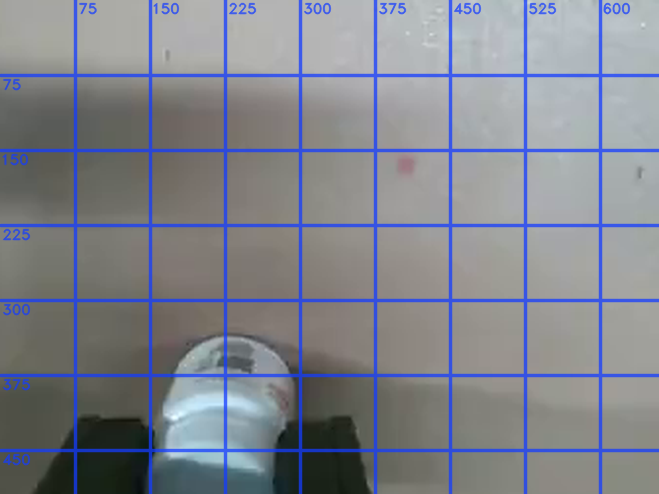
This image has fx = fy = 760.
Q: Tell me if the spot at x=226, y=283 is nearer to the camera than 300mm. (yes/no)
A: Yes.
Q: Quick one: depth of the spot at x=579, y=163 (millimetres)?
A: 194mm.
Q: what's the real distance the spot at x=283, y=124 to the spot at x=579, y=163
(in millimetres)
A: 74mm.
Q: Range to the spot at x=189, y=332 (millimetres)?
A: 201mm.
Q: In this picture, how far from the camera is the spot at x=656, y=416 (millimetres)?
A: 209mm.
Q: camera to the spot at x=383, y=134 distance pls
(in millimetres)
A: 191mm.
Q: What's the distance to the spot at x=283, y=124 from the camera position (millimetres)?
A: 190mm.
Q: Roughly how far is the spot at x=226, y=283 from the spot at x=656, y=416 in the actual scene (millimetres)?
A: 119mm.
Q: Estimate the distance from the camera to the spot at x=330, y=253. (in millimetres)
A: 197mm.
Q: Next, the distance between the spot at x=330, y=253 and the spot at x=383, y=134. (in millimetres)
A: 33mm.
